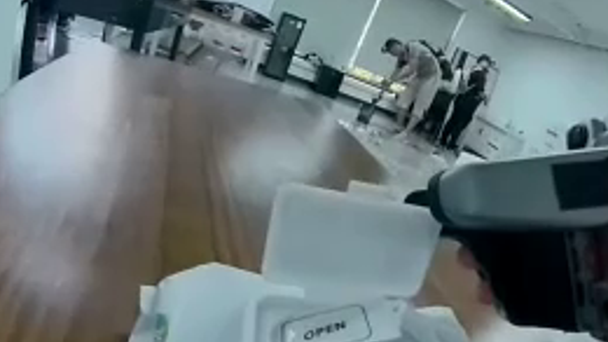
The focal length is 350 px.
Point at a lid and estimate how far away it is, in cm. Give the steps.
Position in the image: (333, 242)
Endpoints: (269, 233), (431, 257)
Size in pixels = sqrt((431 - 269)**2 + (257 - 233)**2) = 164 px
Physical size ~ 7.2 cm
Depth = focal length * physical size / size in pixels = 350 * 7.2 / 164 = 15.4 cm
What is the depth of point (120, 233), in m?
0.24
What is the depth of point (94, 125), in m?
0.36
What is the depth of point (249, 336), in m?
0.15
